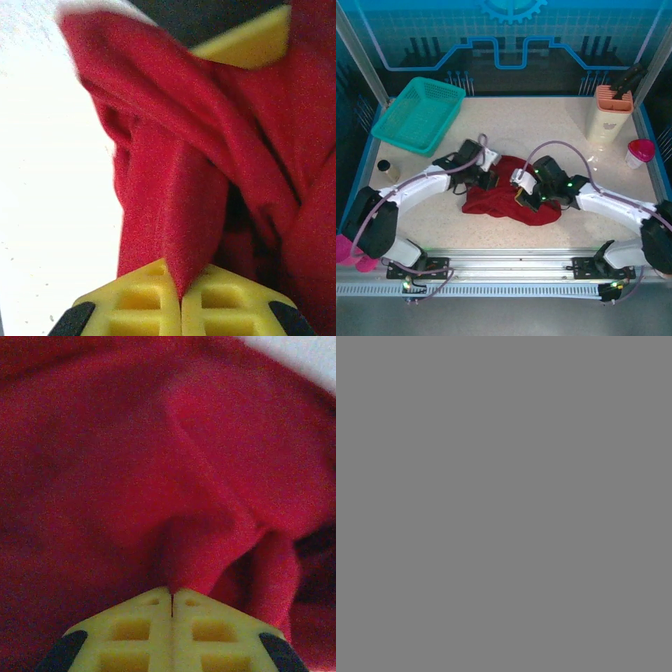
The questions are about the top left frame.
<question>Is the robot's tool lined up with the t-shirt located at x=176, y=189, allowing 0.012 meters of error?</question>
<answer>No</answer>
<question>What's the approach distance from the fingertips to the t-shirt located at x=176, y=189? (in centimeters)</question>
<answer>Roughly 1.5 centimeters</answer>
